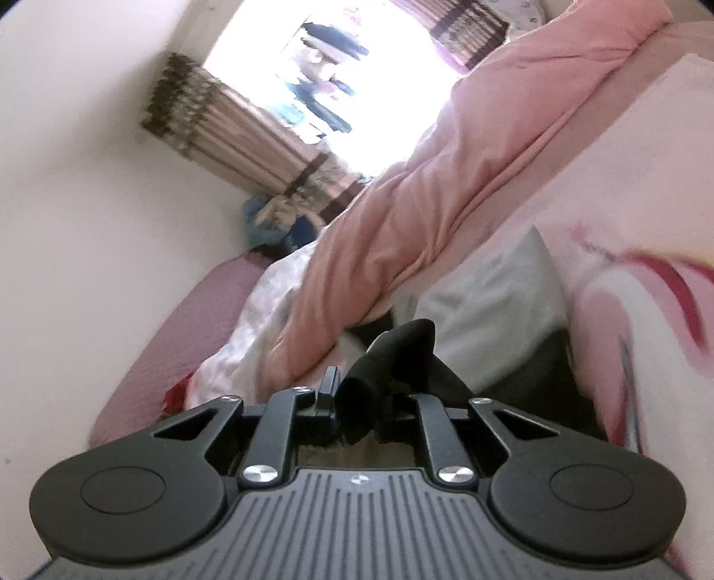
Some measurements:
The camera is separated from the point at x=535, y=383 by 22.8 cm.
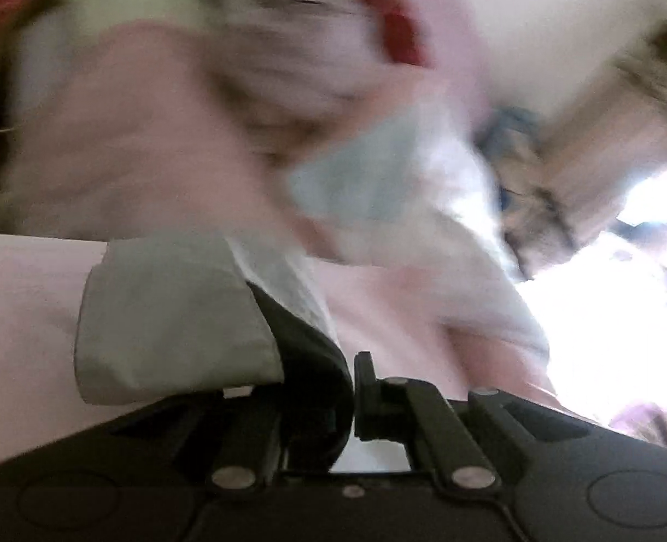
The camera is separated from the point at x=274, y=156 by 44.8 cm.
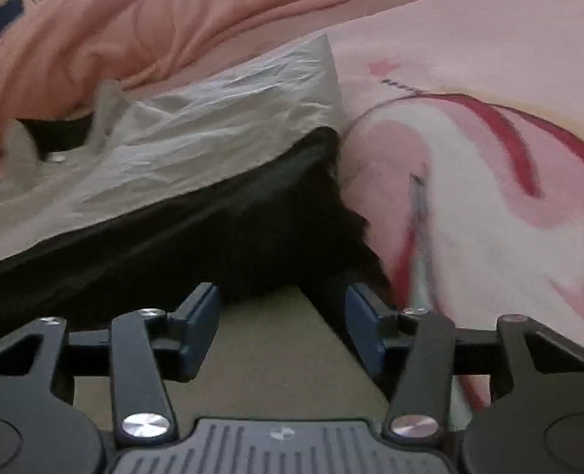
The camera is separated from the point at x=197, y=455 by 5.4 cm.
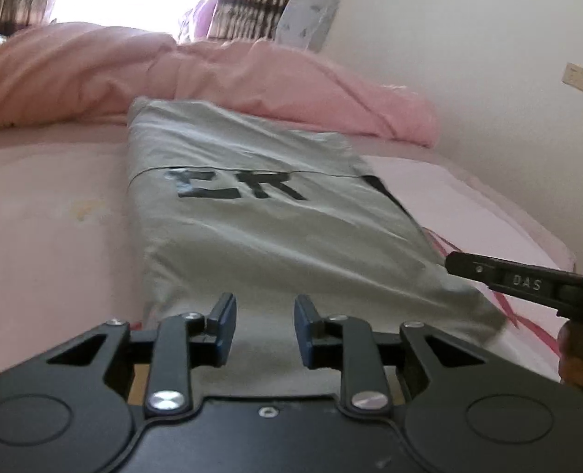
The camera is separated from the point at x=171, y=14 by 223.0 cm.
